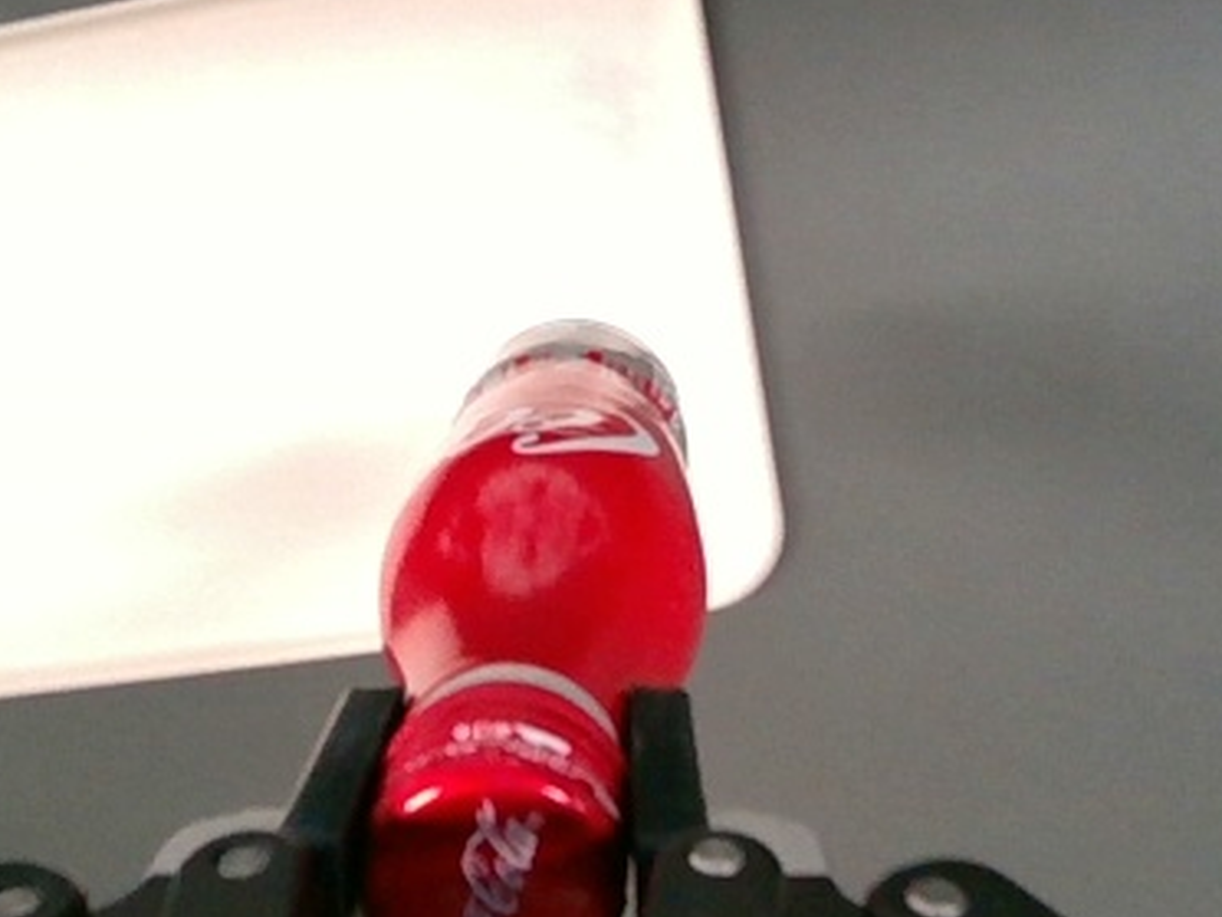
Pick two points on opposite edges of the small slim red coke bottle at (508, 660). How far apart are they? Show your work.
True size ≈ 4.2 cm
Edges: (388, 654), (686, 670)
Size in pixels = √((686 - 388)² + (670 - 654)²) = 298 px
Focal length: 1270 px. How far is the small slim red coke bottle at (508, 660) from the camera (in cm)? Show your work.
Distance = focal length × true size / size in pixels = 1270 × 4.2 / 298 = 17.9 cm
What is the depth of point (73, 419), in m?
0.510
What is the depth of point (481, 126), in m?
0.476
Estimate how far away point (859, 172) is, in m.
0.469
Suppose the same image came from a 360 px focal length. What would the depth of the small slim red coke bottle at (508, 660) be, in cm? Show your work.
Distance = focal length × true size / size in pixels = 360 × 4.2 / 298 = 5.1 cm
